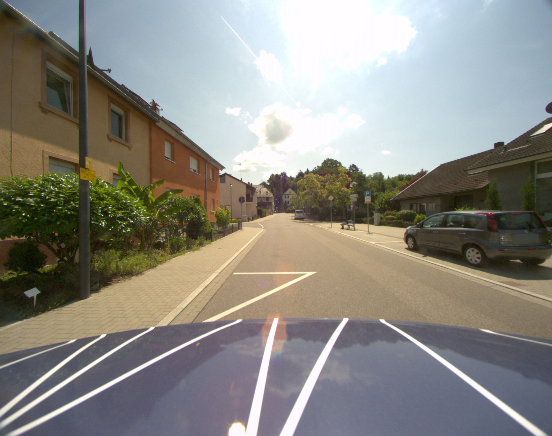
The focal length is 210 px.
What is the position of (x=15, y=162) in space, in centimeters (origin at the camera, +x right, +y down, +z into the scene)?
(-687, -146, 543)

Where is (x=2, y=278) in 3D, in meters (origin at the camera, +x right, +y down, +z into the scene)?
(-5.61, 1.24, 4.26)

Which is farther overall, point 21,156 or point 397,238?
point 397,238

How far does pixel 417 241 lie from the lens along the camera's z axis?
7.86 meters

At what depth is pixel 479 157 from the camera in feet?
69.5

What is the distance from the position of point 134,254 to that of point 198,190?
10.9m

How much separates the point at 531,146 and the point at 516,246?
13869mm

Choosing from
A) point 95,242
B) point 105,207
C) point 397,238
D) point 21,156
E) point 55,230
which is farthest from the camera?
point 397,238

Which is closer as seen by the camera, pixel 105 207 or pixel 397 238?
pixel 105 207

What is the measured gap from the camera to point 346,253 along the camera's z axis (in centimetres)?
854

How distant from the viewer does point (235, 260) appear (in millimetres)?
7452

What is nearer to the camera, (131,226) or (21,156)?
(131,226)

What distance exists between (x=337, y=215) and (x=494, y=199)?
27.6 meters

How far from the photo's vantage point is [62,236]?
356cm

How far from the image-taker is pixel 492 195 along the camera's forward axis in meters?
11.4

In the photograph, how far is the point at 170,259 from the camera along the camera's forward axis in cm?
739

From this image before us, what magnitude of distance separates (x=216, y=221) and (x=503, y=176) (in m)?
22.6

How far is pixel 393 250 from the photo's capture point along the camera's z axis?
918 cm

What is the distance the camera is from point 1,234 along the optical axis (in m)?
3.17

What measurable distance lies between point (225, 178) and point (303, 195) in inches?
632

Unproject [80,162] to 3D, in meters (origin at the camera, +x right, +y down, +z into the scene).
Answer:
(-6.82, -1.93, 7.17)

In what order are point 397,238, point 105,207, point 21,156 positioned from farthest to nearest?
point 397,238
point 21,156
point 105,207

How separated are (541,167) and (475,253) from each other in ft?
43.3
